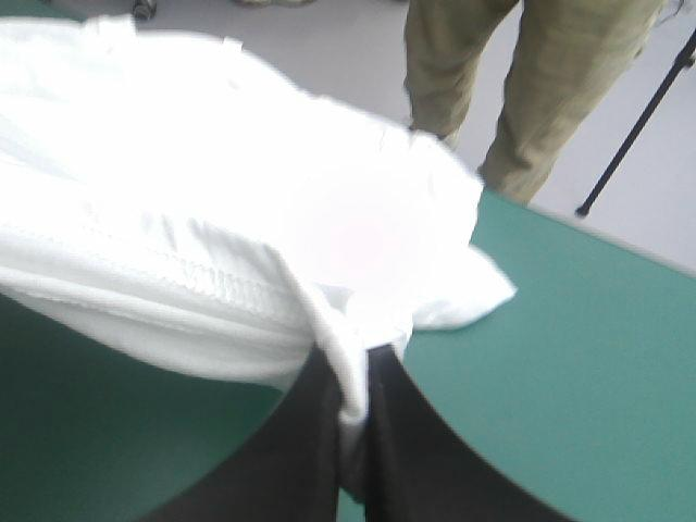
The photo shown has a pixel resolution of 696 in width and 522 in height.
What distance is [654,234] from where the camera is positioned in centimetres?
132.3

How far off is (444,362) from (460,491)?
29.8cm

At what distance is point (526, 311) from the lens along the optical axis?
38.0 cm

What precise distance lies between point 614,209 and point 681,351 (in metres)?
1.068

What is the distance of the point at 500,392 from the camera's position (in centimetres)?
35.4

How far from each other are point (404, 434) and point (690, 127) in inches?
68.98

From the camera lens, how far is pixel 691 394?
36.4 cm

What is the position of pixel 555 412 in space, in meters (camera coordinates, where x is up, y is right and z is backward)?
(-0.116, 0.136, -0.354)

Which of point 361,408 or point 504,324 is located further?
point 504,324

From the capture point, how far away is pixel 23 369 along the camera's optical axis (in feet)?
1.058

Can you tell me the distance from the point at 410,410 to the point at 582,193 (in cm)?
141.2

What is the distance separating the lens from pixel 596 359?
1.208 ft

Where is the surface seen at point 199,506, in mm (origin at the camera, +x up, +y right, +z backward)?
(-30, -17, -61)

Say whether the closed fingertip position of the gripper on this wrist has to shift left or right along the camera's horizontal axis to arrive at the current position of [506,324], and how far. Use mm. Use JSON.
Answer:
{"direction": "right", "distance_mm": 109}

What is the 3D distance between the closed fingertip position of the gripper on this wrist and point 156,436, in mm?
240

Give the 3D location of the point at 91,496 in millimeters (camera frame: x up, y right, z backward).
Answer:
(-143, -140, -298)

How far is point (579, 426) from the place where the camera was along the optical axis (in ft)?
1.135

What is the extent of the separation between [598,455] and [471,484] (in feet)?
1.070

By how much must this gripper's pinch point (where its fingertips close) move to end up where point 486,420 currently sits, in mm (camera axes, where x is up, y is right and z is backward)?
(-86, 88, -225)

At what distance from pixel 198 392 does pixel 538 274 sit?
0.250 meters

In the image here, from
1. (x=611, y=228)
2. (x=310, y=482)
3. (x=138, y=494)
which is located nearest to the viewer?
(x=310, y=482)

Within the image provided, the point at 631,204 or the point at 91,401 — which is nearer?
the point at 91,401

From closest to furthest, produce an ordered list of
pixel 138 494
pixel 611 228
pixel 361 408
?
pixel 361 408 → pixel 138 494 → pixel 611 228

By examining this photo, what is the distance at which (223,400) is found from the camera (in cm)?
33.0

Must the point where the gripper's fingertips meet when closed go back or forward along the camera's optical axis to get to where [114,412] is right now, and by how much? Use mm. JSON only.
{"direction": "forward", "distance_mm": 197}

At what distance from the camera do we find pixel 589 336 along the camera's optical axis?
1.232 feet

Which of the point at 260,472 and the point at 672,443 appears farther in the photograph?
the point at 672,443
